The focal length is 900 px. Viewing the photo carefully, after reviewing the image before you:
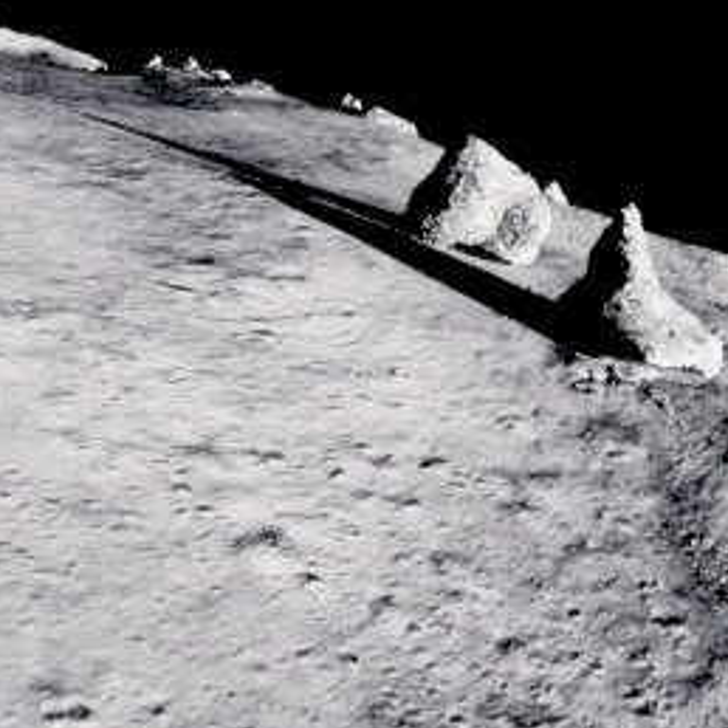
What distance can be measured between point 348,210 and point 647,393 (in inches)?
832

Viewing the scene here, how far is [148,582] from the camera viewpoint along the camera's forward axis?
1739 centimetres

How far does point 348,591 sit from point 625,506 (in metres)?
12.5

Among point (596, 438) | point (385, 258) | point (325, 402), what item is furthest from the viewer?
point (385, 258)

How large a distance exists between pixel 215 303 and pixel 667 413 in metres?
18.3

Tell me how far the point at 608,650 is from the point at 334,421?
8986 mm

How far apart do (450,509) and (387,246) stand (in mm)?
22991

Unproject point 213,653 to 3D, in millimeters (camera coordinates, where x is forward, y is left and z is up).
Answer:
(16753, 2800, -5035)

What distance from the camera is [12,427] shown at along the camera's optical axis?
19132mm

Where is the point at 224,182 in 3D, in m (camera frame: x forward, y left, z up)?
(47.72, 7.67, 9.95)

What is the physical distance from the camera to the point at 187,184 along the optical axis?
43.3 m

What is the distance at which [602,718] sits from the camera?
822 inches

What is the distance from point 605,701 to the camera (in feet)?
70.5

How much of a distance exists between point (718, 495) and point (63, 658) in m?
24.5

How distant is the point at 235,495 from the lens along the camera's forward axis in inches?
854

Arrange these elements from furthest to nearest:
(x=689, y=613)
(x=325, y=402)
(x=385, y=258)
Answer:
(x=385, y=258) → (x=325, y=402) → (x=689, y=613)

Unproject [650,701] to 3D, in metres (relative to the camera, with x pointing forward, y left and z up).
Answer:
(22.20, -5.92, -7.06)

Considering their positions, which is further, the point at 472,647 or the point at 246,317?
the point at 246,317

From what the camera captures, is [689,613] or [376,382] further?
[376,382]

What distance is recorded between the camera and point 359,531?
2293cm

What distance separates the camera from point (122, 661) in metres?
15.3

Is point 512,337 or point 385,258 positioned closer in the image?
point 512,337

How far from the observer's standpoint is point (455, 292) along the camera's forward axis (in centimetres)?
4340
